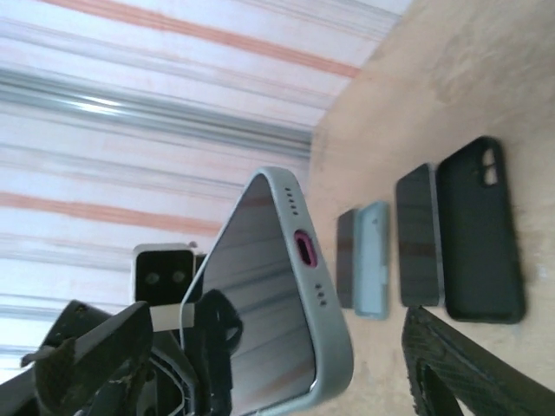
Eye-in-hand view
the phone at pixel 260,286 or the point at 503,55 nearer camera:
phone at pixel 260,286
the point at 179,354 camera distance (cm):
19.3
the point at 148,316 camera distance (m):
0.093
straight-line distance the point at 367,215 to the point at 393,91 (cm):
17.6
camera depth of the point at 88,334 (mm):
75
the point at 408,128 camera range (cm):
41.8
